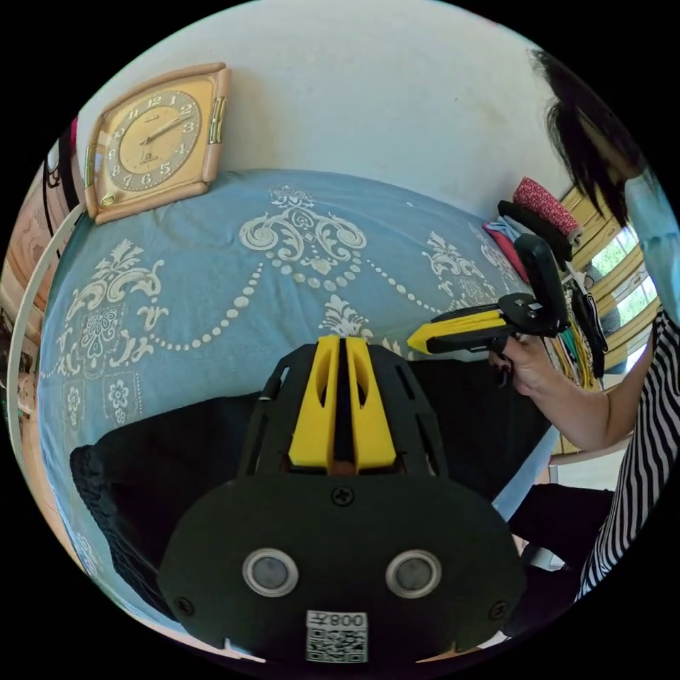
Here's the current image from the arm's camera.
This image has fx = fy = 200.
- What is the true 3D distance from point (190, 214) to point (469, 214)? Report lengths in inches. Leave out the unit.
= 48.5
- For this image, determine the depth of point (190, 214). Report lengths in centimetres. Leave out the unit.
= 30.0
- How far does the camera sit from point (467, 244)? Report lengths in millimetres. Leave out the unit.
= 596
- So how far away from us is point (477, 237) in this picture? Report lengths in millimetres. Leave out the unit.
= 678
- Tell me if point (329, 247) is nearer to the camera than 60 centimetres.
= Yes.
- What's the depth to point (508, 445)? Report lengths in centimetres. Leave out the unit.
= 28.8
